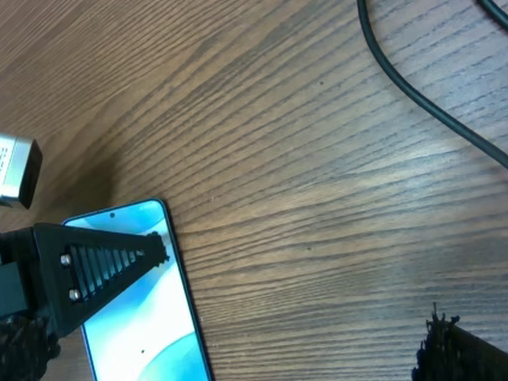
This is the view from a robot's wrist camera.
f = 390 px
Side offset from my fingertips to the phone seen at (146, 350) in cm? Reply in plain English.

It comes to 6.8 cm to the left.

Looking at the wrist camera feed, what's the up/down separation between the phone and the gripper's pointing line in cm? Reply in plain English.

I'd say 15.2 cm down.

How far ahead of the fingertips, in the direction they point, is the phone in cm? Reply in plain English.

14.3 cm along the approach axis.

